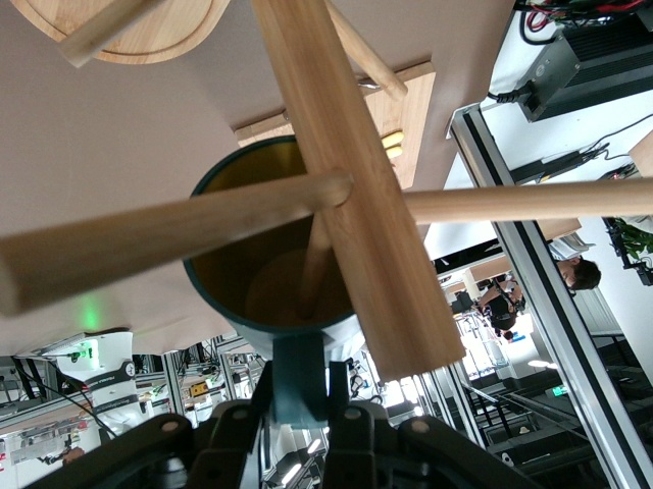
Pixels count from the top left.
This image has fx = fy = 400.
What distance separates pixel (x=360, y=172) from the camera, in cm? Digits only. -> 11.8
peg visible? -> yes
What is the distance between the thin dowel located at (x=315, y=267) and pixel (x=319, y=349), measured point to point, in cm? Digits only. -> 3.1
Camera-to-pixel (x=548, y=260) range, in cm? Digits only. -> 50.3
